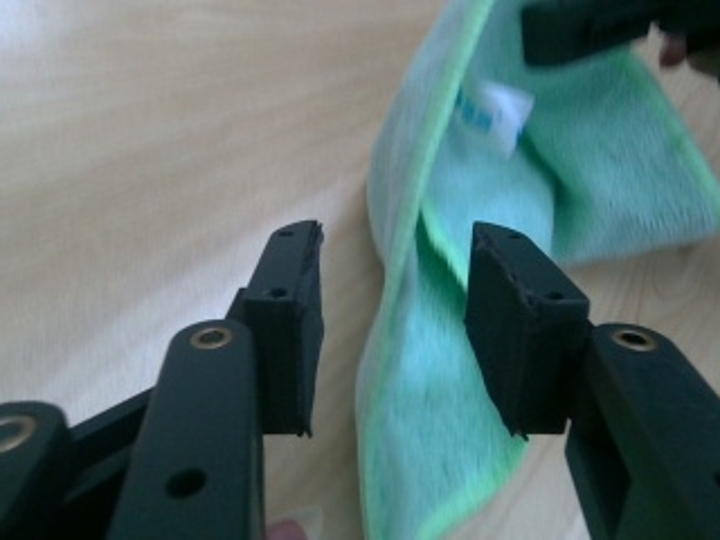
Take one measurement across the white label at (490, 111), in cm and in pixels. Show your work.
Actual size ≈ 1.8 cm
Edges: (480, 133), (504, 85)
Apparent size = √((504 - 480)² + (133 - 85)²) = 54 px
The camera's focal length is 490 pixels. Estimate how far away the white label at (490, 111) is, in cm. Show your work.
Depth = focal length × actual size / apparent size = 490 × 1.8 / 54 = 16.3 cm
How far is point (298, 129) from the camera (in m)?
0.20
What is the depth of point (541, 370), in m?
0.08
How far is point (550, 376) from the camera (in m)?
0.08
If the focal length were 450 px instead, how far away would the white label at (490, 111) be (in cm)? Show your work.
Depth = focal length × actual size / apparent size = 450 × 1.8 / 54 = 15.0 cm
